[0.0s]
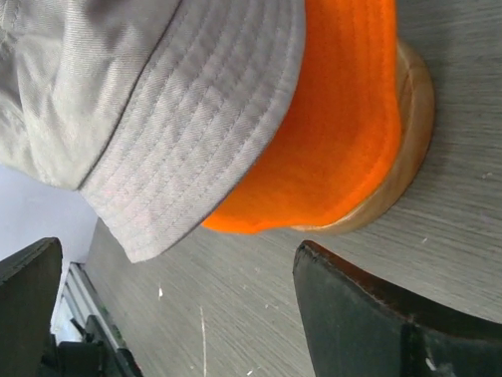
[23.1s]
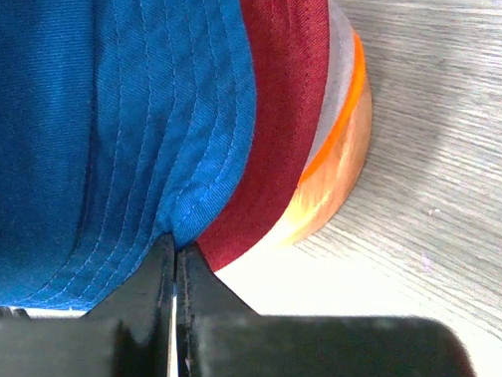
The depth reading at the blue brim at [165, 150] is 5.1 inches.
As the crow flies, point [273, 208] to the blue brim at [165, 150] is 1.8 inches.
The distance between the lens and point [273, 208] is 6.1 inches.
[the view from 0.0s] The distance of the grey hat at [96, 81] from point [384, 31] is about 5.5 inches.
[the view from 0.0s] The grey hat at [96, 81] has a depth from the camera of 6.0 inches.
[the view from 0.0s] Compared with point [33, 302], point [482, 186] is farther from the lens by 5.6 inches.
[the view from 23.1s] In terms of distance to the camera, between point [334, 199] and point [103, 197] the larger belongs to point [334, 199].
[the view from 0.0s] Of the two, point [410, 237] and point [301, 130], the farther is point [410, 237].
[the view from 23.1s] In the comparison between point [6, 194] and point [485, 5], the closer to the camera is point [6, 194].
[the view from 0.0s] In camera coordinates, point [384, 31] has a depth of 8.5 inches.
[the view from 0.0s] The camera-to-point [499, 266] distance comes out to 9.4 inches.
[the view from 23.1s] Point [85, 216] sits 4.9 inches from the camera.
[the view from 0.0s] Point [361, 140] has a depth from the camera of 8.3 inches.
